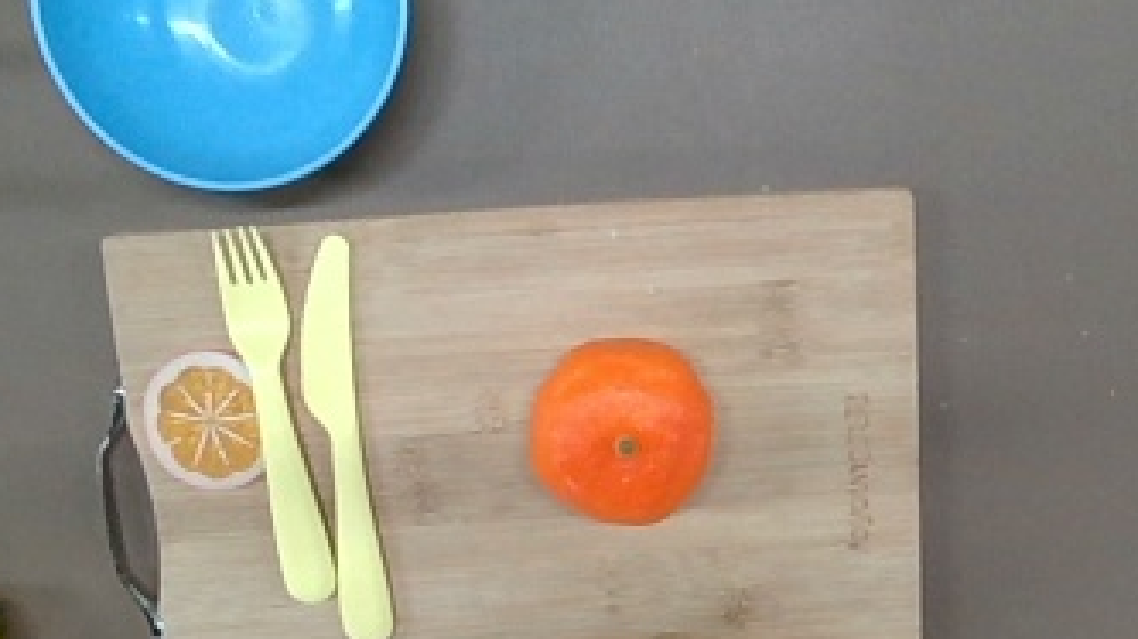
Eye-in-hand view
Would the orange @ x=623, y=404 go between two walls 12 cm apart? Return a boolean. true
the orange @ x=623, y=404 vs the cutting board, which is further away the cutting board
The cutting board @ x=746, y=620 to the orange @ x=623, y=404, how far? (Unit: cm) 13 cm
